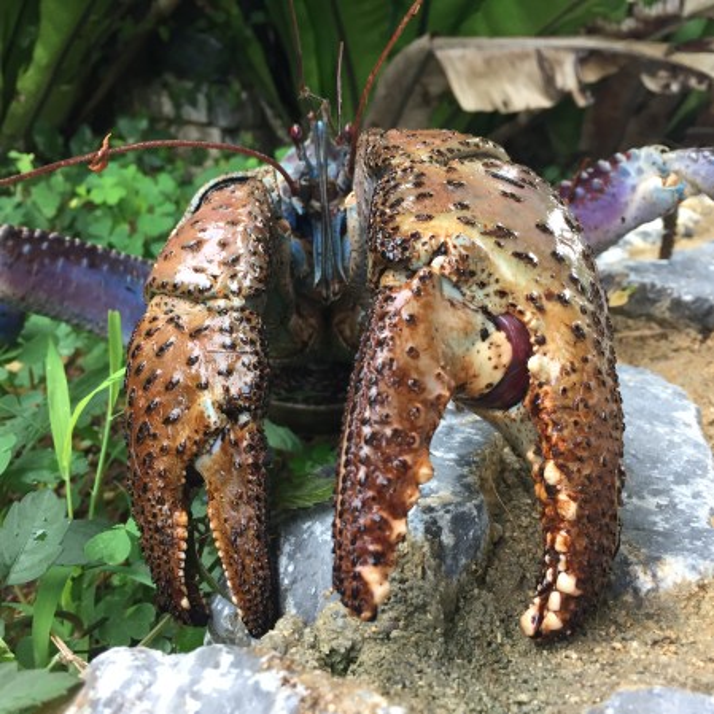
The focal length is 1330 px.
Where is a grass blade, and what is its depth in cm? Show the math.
Pixel: (59, 415)
Edge pixels: (51, 341), (70, 517)
Span in pixels = √((70 - 51)² + (517 - 341)²) = 177 px
Physical span ≈ 7.8 cm
Distance from the camera = focal length × physical span / span in pixels = 1330 × 7.8 / 177 = 58.6 cm
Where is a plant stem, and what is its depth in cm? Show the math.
Pixel: (100, 460)
Edge pixels: (91, 519), (110, 396)
Span in pixels = √((110 - 91)² + (519 - 396)²) = 124 px
Physical span ≈ 5.4 cm
Distance from the camera = focal length × physical span / span in pixels = 1330 × 5.4 / 124 = 57.9 cm
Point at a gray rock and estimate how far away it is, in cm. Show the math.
Pixel: (215, 684)
Edge pixels: (85, 678), (403, 710)
Span in pixels = √((403 - 85)² + (710 - 678)²) = 320 px
Physical span ≈ 10.4 cm
Distance from the camera = focal length × physical span / span in pixels = 1330 × 10.4 / 320 = 43.2 cm
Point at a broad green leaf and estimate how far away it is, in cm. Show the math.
Pixel: (46, 611)
Edge pixels: (35, 665), (56, 566)
Span in pixels = √((56 - 35)² + (665 - 566)²) = 101 px
Physical span ≈ 3.9 cm
Distance from the camera = focal length × physical span / span in pixels = 1330 × 3.9 / 101 = 51.4 cm
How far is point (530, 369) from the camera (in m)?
0.448
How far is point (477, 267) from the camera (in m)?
0.454
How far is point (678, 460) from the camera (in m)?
0.577
